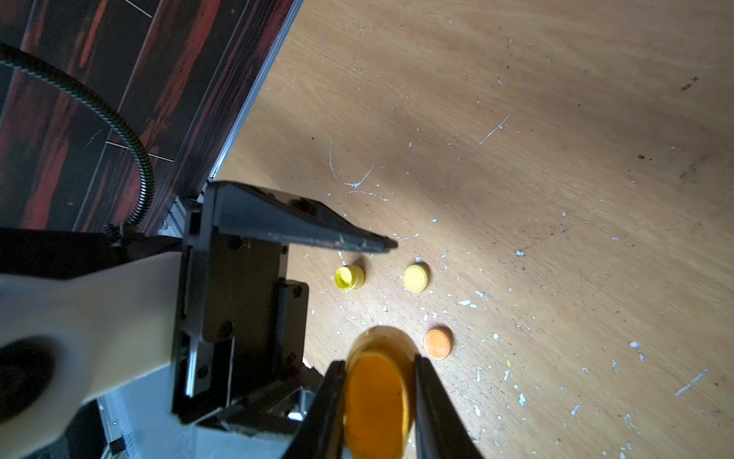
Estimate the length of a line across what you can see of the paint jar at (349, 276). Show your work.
True size ≈ 4.3 cm
Edges: (334, 280), (364, 274)
Size in pixels = √((364 - 334)² + (280 - 274)²) = 31 px
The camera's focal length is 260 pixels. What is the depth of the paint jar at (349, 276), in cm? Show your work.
Distance = focal length · true size / size in pixels = 260 · 4.3 / 31 = 36.1 cm
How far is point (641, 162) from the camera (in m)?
0.244
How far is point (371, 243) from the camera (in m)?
0.109
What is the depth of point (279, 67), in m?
0.502
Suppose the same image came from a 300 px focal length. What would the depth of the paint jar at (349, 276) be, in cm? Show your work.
Distance = focal length · true size / size in pixels = 300 · 4.3 / 31 = 41.6 cm
